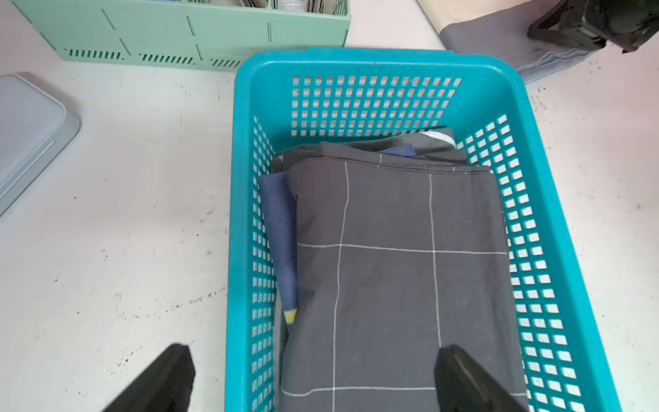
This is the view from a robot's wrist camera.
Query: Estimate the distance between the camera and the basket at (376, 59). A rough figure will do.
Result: 27 cm
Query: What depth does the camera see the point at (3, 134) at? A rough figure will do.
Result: 28 cm
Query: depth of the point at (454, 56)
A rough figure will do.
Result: 29 cm
